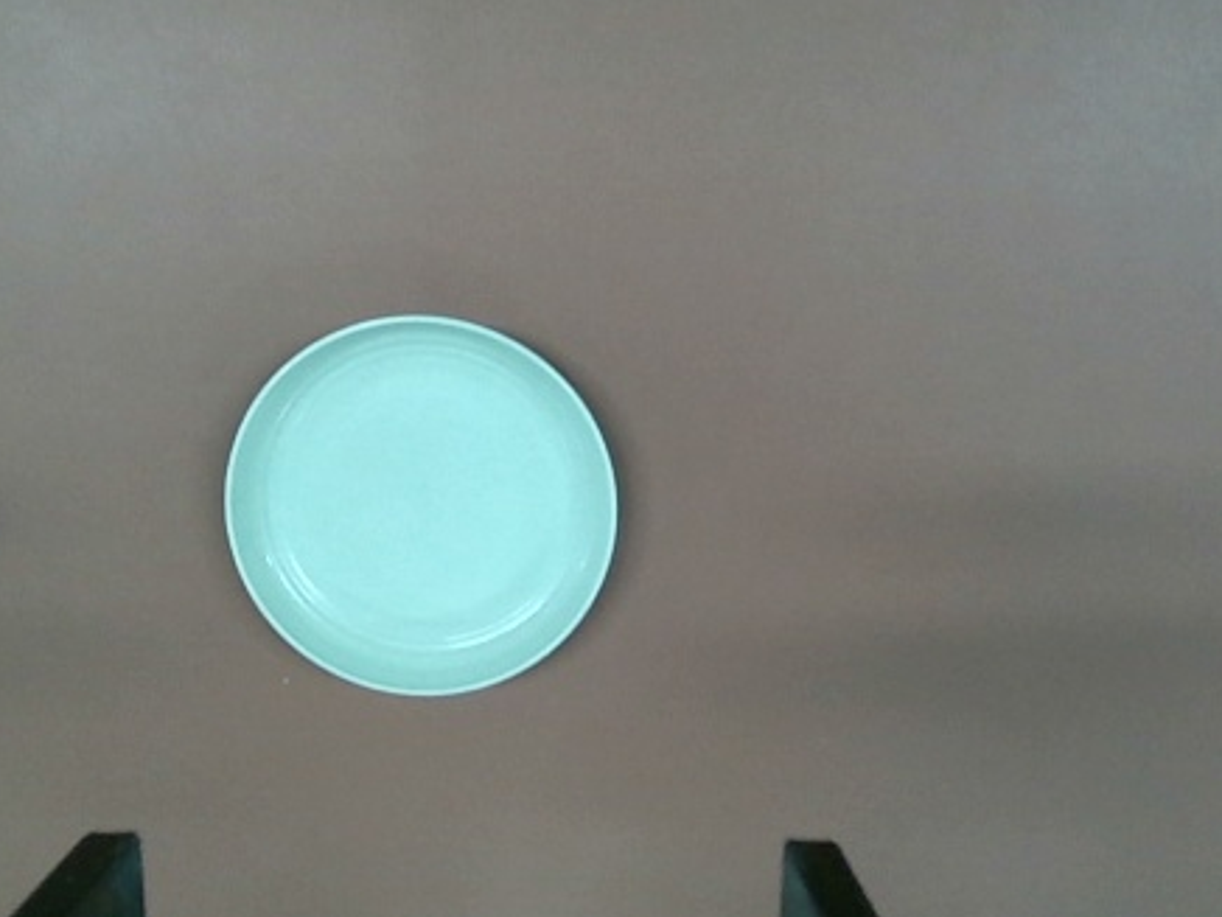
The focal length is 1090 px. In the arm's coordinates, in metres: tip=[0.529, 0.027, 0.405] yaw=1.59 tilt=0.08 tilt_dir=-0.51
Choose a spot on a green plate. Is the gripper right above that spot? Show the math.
Green plate: at (421, 506)
Going straight down, the gripper lands at: (549, 439)
Offset right in the image ≈ -0.068 m
Offset up in the image ≈ -0.036 m
Image right, in the arm's axes = (cos(yaw), sin(yaw)) = (cos(1.59), sin(1.59)) = (-0.019, 1.000)
Image up, in the arm's axes = (-sin(yaw), cos(yaw)) = (-1.000, -0.019)
Move = offset right · image right + offset up · image up = -0.068 · (-0.019, 1.000) + (-0.036) · (-1.000, -0.019) = (0.037, -0.067) m
New position = tip + move = (0.529, 0.027) + (0.037, -0.067) = (0.566, -0.040) m
Length of the move = √(0.037² + (-0.067)²) = 0.077 m
Lined up (within 0.02 m)? 0.077 ≥ 0.02, so no
